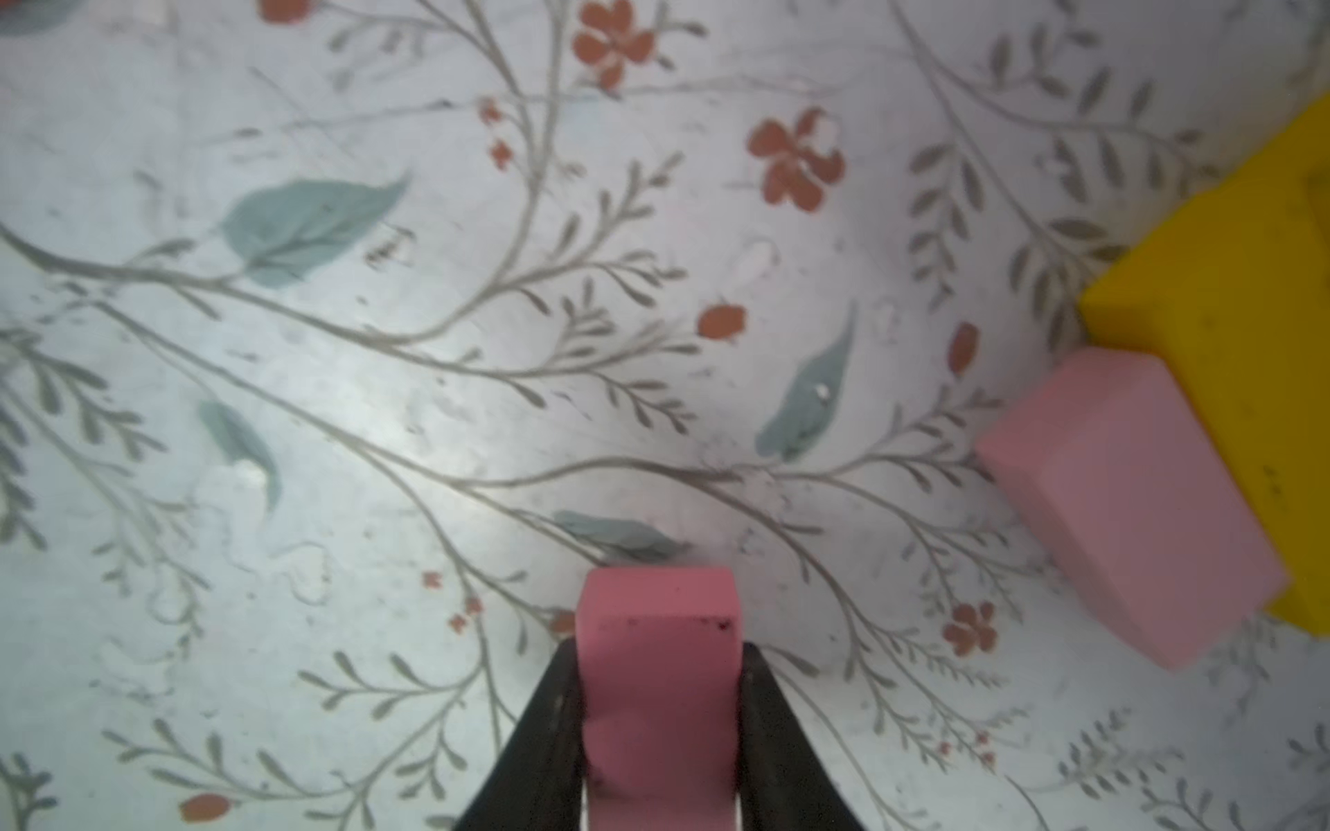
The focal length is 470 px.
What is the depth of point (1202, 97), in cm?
8.7
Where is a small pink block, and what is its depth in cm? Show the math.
Pixel: (658, 618)
Edges: (584, 699), (737, 699)
Size in pixels = 737 - 584 = 153 px
Actual size: about 2.6 cm
Distance from the camera = focal length * actual size / size in pixels = 470 * 2.6 / 153 = 8.0 cm
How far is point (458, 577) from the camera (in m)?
0.094
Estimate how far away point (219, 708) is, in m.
0.097
